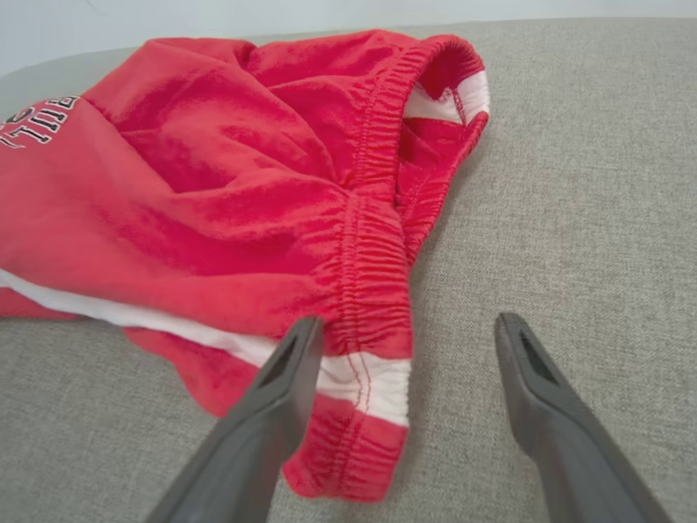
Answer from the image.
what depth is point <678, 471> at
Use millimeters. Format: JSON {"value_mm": 95}
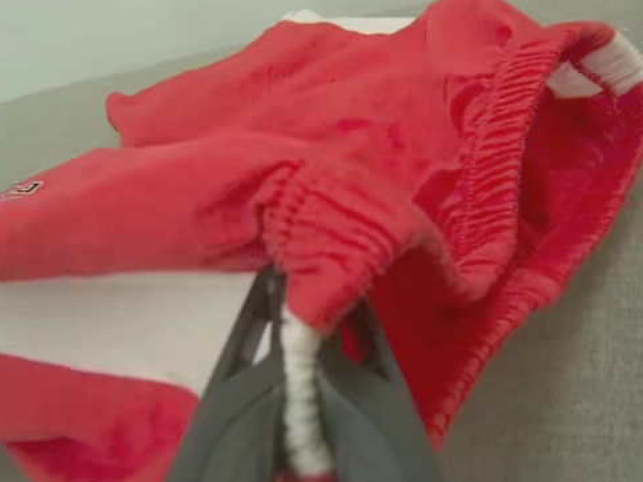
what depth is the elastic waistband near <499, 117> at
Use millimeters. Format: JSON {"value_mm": 172}
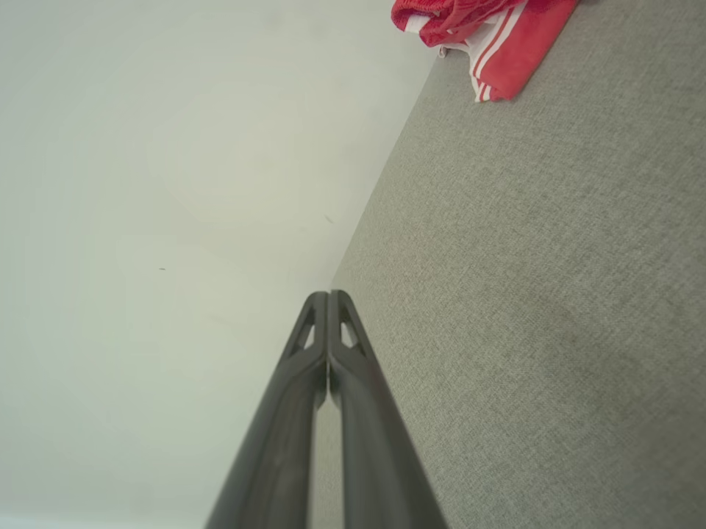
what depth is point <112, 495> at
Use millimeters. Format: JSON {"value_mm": 864}
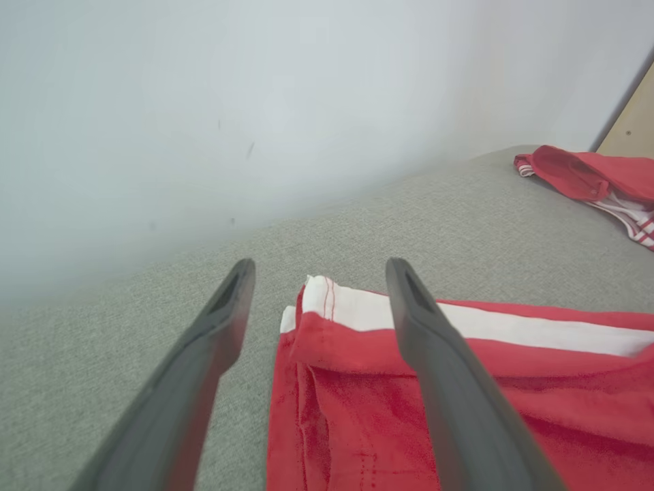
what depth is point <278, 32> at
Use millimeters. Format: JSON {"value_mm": 333}
